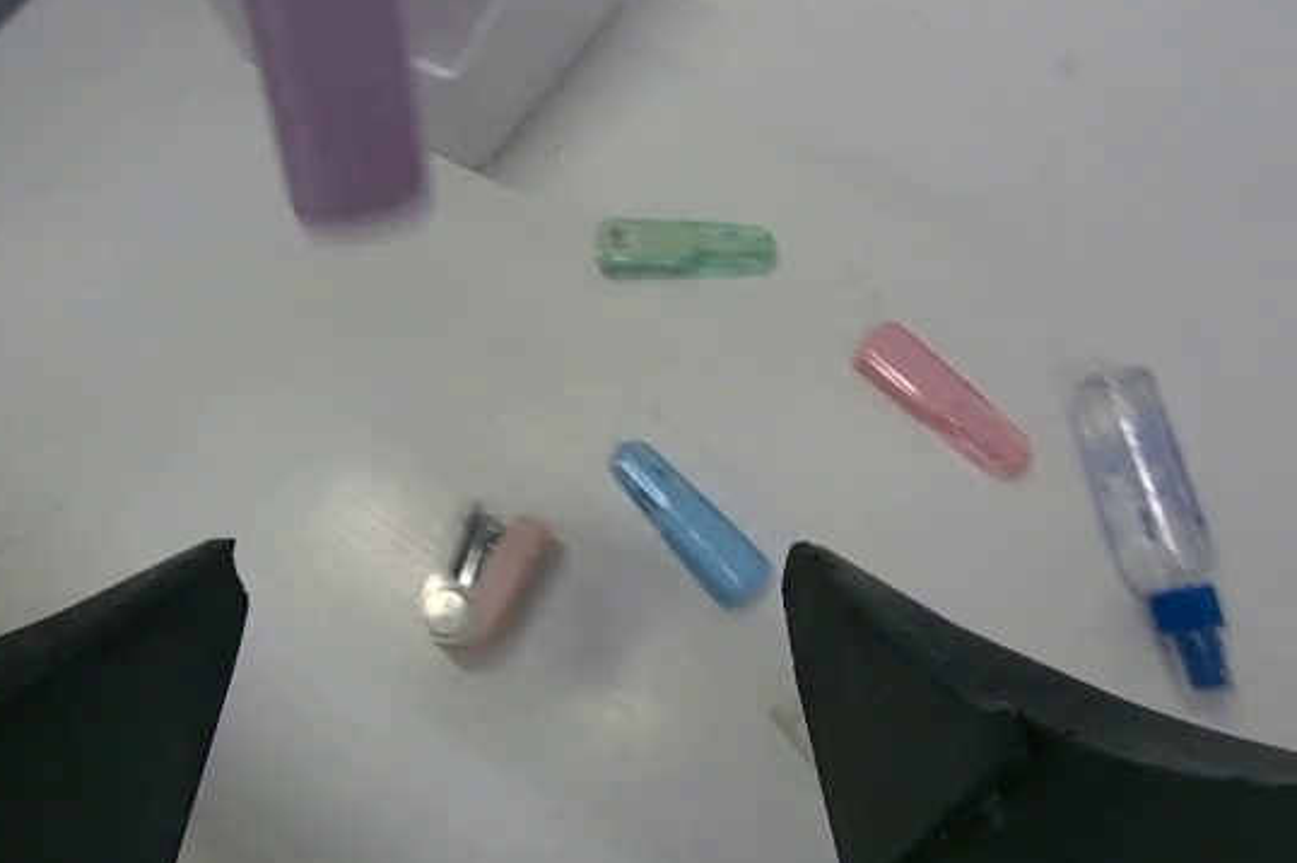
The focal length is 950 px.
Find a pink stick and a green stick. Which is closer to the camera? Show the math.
Pink stick: pixel (941, 396), depth ≈ 40.8 cm
Green stick: pixel (688, 247), depth ≈ 45.4 cm
Comparison: 40.8 < 45.4
Closer: pink stick
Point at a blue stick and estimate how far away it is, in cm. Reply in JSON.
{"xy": [693, 521], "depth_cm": 39.9}
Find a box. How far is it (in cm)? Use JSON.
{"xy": [514, 20], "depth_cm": 44.4}
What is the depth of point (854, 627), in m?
0.12
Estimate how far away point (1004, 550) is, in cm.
39.1
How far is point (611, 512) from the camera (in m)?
0.42
